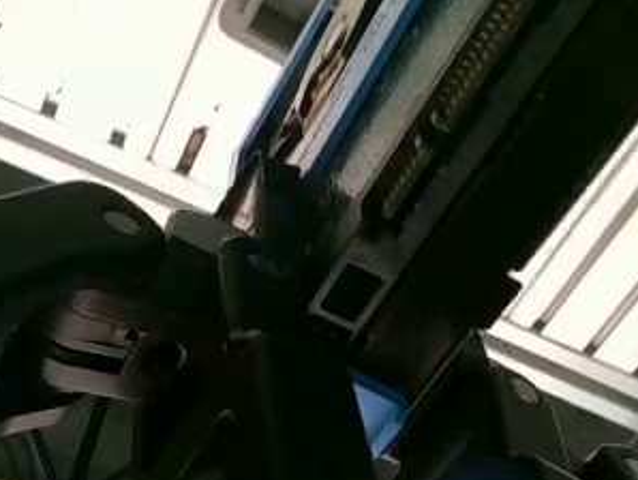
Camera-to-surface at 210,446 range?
93mm

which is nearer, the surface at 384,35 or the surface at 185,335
the surface at 185,335

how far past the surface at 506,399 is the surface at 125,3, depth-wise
325mm

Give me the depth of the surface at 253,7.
402mm

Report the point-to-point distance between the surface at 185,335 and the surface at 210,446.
22mm

